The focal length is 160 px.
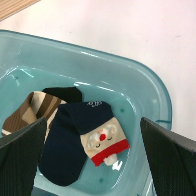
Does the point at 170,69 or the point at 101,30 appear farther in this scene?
the point at 101,30

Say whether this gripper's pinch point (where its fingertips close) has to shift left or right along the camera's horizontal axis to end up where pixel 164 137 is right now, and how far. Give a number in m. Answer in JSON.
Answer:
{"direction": "right", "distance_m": 0.045}

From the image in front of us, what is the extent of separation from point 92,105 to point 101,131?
4.7 centimetres

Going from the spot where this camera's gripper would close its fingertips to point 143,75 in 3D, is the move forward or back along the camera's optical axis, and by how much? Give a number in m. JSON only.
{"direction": "forward", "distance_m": 0.080}

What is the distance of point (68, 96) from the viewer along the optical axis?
300mm

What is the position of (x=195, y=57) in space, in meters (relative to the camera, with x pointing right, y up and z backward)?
(0.192, 0.080, -0.316)

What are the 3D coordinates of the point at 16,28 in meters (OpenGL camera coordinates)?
(-0.195, 0.168, -0.376)

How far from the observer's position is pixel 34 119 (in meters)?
0.26

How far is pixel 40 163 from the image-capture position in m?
0.26

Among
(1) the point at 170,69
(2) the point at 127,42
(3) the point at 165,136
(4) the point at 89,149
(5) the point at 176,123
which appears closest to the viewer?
(3) the point at 165,136

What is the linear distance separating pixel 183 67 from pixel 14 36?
31.8 centimetres

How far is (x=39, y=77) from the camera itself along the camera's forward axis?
1.094 feet

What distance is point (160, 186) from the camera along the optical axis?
10.3 centimetres

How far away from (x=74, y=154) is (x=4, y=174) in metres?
0.19

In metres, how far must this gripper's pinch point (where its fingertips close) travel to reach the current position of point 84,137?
0.12

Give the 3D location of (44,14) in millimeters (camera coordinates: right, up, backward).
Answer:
(-129, 203, -379)

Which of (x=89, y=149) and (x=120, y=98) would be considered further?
(x=120, y=98)

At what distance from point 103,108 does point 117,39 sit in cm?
15.9

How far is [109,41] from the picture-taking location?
1.125ft

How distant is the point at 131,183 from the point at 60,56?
0.24 m

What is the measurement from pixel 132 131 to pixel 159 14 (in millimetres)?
262

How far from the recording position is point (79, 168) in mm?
267

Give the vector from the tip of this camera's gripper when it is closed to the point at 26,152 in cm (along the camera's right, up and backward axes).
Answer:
(-4.1, -1.4, 4.6)

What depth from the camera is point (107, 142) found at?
269 millimetres

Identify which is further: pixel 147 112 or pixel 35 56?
pixel 35 56

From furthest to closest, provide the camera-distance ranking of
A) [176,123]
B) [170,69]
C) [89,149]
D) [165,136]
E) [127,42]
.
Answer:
[127,42] → [170,69] → [176,123] → [89,149] → [165,136]

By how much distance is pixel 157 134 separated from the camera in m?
0.11
